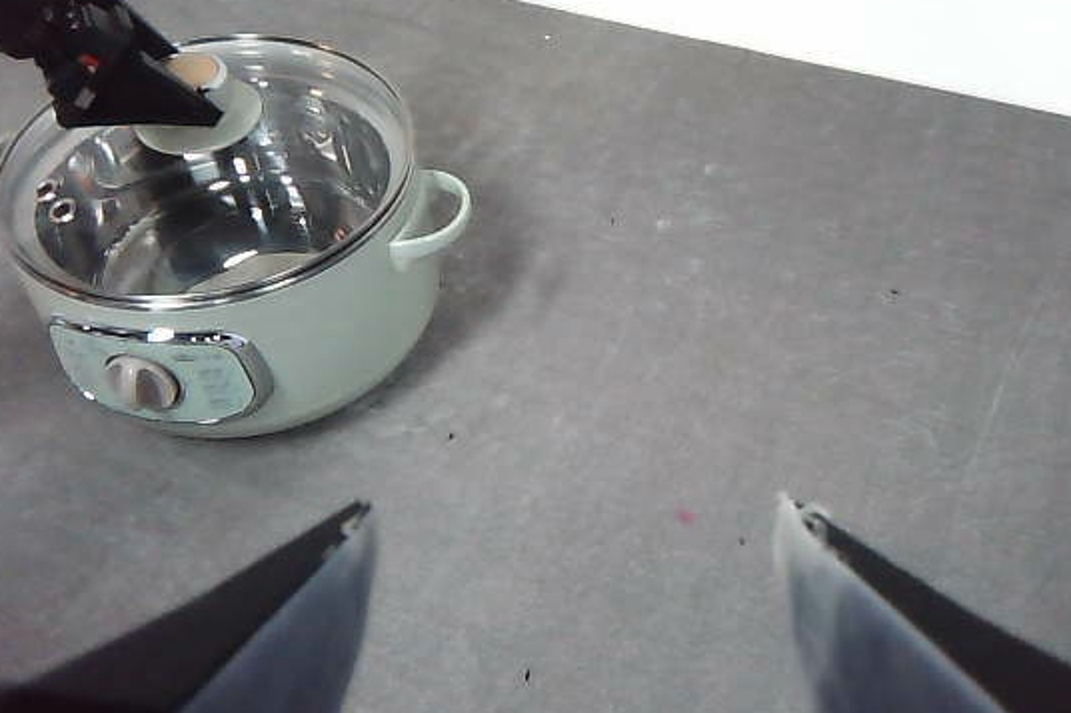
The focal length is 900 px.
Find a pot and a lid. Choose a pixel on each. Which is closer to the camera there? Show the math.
Pot: pixel (294, 308), depth ~ 48.3 cm
Lid: pixel (122, 222), depth ~ 58.0 cm
Compare the depths: 48.3 < 58.0
Closer to the camera: pot
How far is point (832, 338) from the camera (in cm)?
63.4
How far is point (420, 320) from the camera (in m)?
0.580
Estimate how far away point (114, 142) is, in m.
0.562
